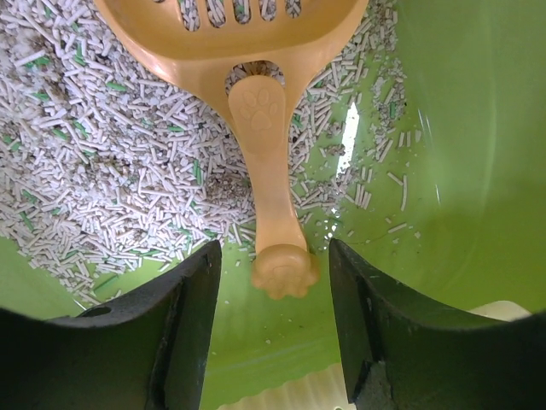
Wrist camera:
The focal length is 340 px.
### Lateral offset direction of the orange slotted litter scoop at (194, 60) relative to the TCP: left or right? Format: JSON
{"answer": "left"}

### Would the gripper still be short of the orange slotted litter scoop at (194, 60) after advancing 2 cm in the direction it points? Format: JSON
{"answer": true}

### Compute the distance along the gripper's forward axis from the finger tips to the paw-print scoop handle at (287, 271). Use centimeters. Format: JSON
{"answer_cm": 1.1}

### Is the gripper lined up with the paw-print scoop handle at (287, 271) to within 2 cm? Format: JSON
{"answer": false}

